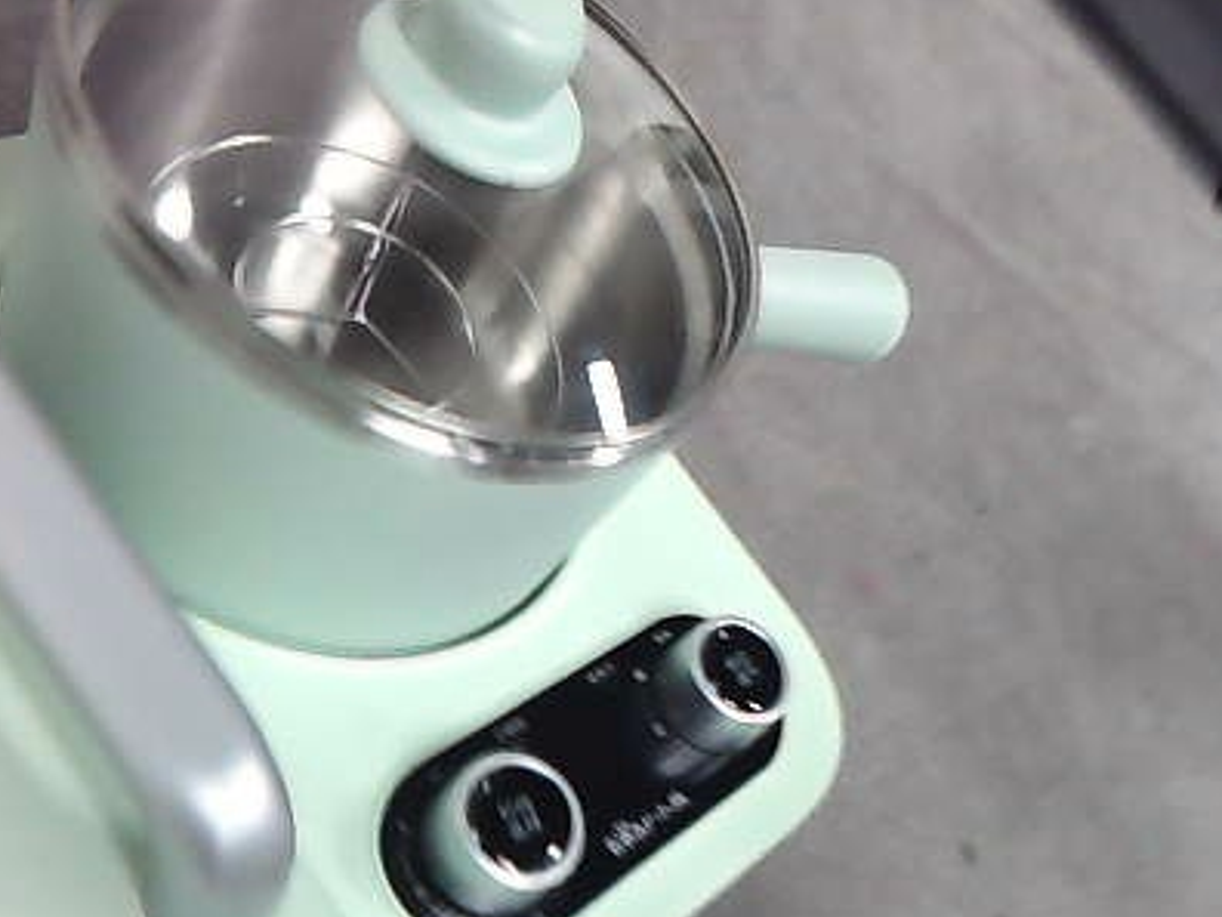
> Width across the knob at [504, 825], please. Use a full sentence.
The real width of the knob at [504, 825] is roughly 3.8 centimetres.
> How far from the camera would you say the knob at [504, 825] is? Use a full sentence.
The range from the camera to the knob at [504, 825] is 31.7 centimetres.
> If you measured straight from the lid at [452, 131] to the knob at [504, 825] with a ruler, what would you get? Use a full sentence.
The distance separating the lid at [452, 131] and the knob at [504, 825] is roughly 14.8 centimetres.
